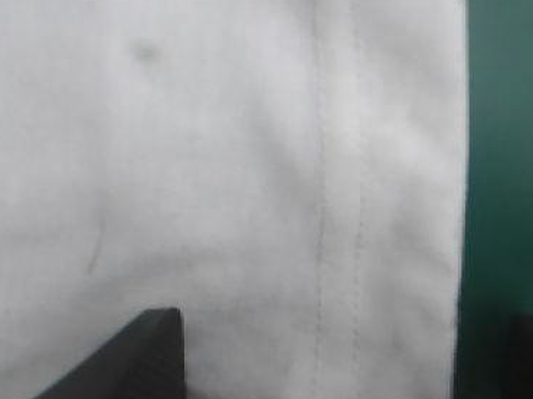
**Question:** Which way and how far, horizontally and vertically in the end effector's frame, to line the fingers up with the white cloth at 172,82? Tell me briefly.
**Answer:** Go 1.1 inches to the left and 1.9 inches up.

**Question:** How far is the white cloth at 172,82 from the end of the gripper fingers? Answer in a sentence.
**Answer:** The white cloth at 172,82 is located 2.2 inches from the end effector's fingertips.

